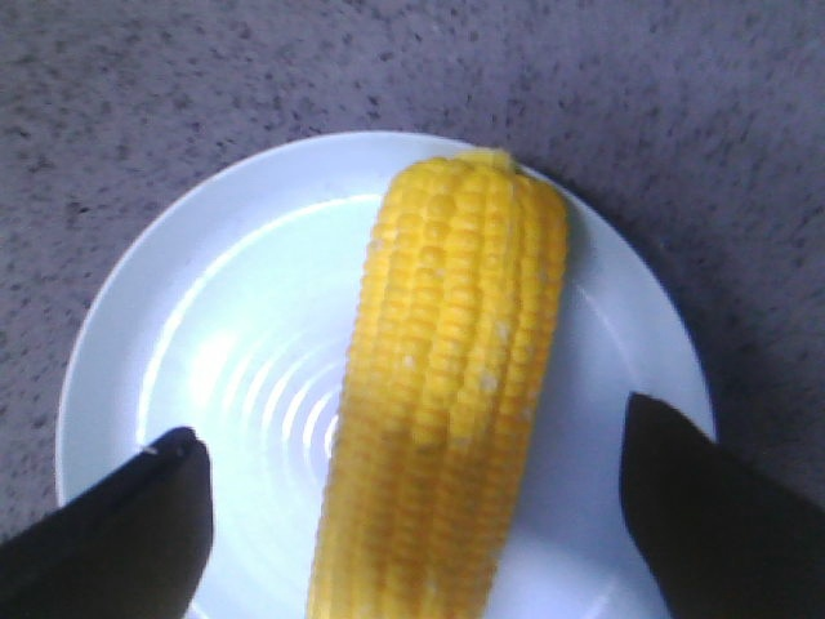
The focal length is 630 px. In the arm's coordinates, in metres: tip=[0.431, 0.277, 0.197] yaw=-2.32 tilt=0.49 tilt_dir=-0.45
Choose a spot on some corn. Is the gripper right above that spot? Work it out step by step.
Corn: at (468, 245)
Going straight down, the gripper lands at: (444, 447)
Gap right in the image ≈ 0.008 m
Gap up in the image ≈ 0.046 m
Image right, in the arm's axes = (cos(yaw), sin(yaw)) = (cos(-2.32), sin(-2.32)) = (-0.681, -0.732)
Image up, in the arm's axes = (-sin(yaw), cos(yaw)) = (0.732, -0.681)
Move = gap right × image right + gap up × image up = 0.008 × (-0.681, -0.732) + 0.046 × (0.732, -0.681) = (0.028, -0.037) m
New position = tip + move = (0.431, 0.277) + (0.028, -0.037) = (0.459, 0.240) m
Distance to move = √(0.028² + (-0.037)²) = 0.046 m
Lined up (within 0.02 m)? 0.046 ≥ 0.02, so no
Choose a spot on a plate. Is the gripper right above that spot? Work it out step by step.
Plate: at (215, 329)
Going straight down, the gripper lands at: (444, 447)
Gap right in the image ≈ -0.075 m
Gap up in the image ≈ 0.031 m
Image right, in the arm's axes = (cos(yaw), sin(yaw)) = (cos(-2.32), sin(-2.32)) = (-0.681, -0.732)
Image up, in the arm's axes = (-sin(yaw), cos(yaw)) = (0.732, -0.681)
Move = gap right × image right + gap up × image up = -0.075 × (-0.681, -0.732) + 0.031 × (0.732, -0.681) = (0.074, 0.034) m
New position = tip + move = (0.431, 0.277) + (0.074, 0.034) = (0.505, 0.311) m
Distance to move = √(0.074² + 0.034²) = 0.081 m
Lined up (within 0.02 m)? 0.081 ≥ 0.02, so no
